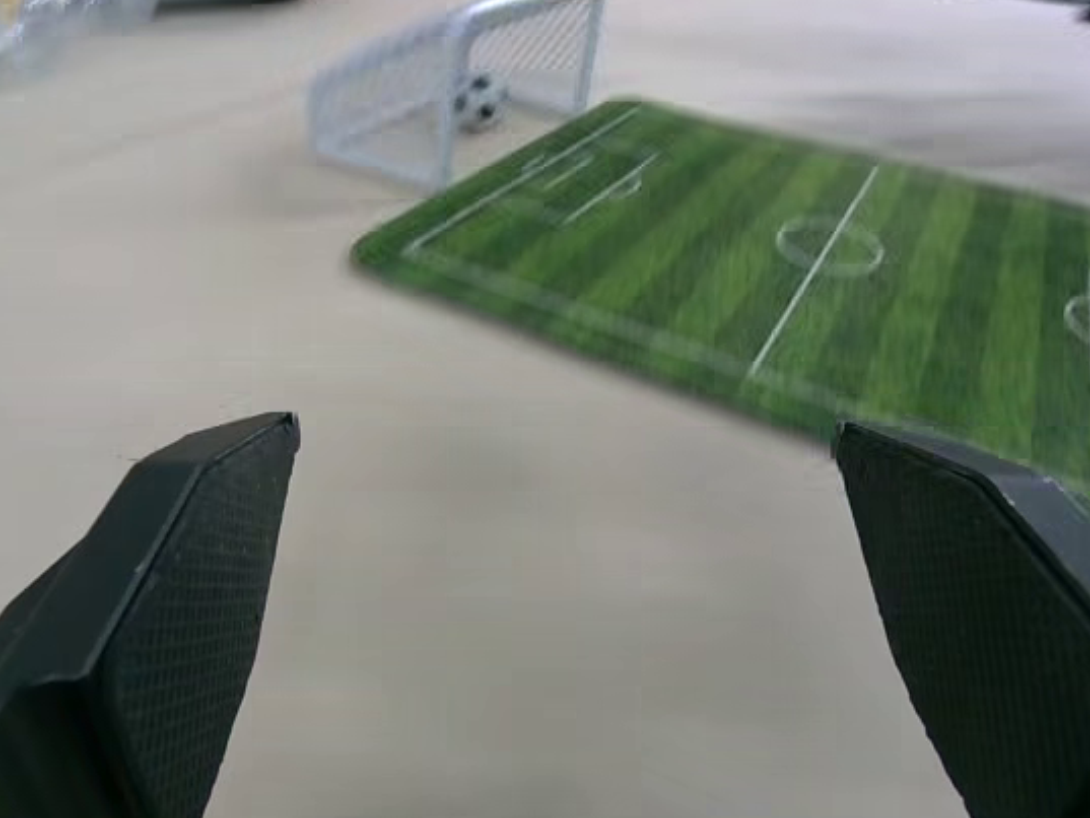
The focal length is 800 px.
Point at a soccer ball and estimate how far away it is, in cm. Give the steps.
Pixel: (482, 98)
Endpoints: (480, 74), (480, 130)
Span in the image = 130 - 74 = 56 px
Actual span ≈ 2.4 cm
Distance from the camera = focal length * actual span / span in the image = 800 * 2.4 / 56 = 34.3 cm
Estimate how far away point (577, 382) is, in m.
0.192
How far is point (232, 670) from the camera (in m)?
0.079
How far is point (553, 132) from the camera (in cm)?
32.0
